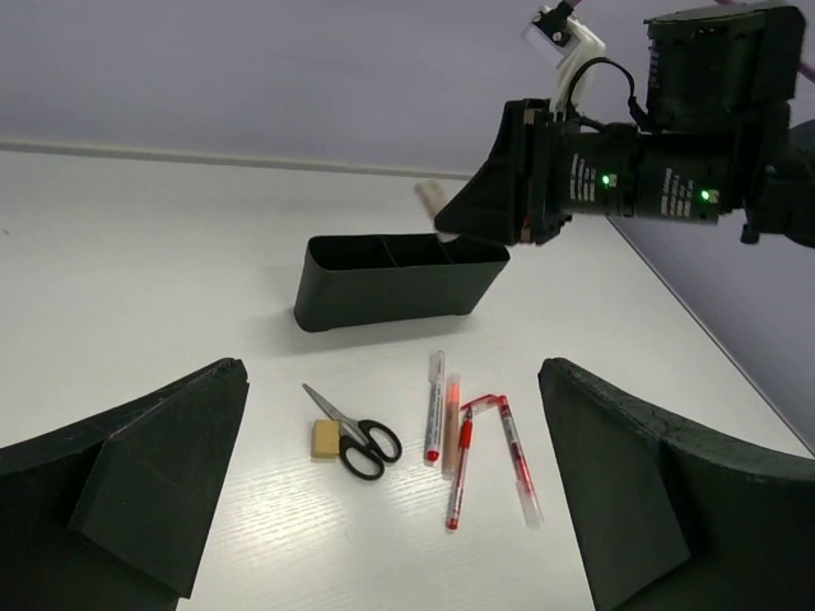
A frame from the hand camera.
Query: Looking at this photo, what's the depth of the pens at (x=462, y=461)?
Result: 48.3 centimetres
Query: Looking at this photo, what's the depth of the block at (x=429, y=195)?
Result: 44.0 centimetres
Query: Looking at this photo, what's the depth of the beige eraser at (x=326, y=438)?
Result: 44.4 centimetres
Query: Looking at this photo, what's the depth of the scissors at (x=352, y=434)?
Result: 46.6 centimetres
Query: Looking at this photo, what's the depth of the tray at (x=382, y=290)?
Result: 51.7 centimetres
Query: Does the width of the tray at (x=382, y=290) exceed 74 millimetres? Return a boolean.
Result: true
